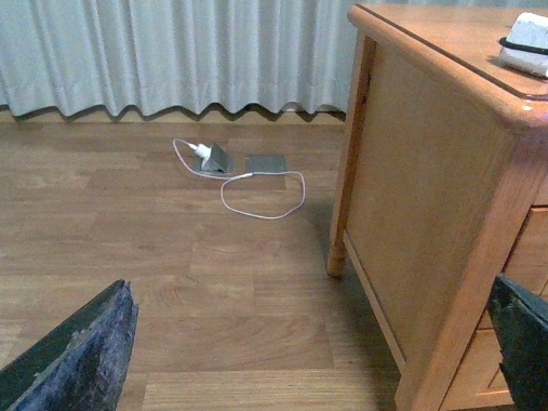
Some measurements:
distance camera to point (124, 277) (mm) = 919
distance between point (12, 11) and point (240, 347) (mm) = 1393
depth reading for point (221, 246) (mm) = 1021
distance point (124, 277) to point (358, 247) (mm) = 499
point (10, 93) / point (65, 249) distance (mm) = 931
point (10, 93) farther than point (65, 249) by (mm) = 591
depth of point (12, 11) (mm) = 1433
